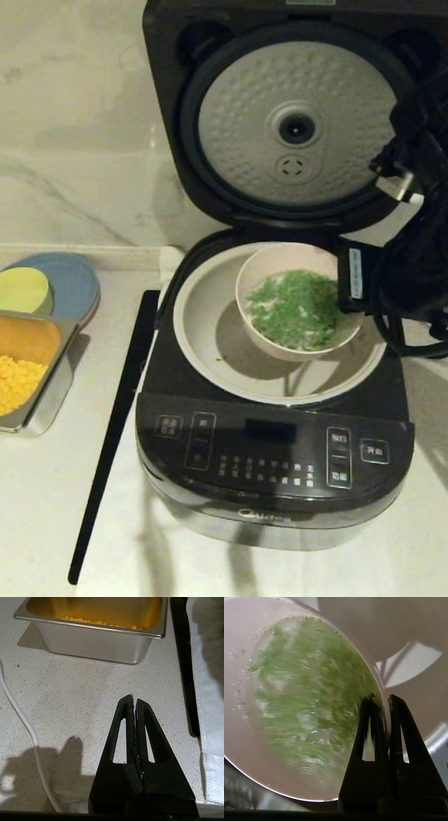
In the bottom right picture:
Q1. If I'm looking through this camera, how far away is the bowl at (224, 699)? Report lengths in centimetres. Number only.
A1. 18.9

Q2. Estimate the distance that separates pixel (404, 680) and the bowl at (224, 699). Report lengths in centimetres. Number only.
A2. 20.2

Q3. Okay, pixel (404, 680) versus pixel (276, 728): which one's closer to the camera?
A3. pixel (276, 728)

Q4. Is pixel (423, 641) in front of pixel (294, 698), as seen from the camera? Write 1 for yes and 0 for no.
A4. 0

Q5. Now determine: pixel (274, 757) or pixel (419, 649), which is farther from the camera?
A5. pixel (419, 649)

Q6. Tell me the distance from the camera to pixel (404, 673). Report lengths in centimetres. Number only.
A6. 25.9

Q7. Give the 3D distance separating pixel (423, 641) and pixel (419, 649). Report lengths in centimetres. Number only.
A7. 1.2

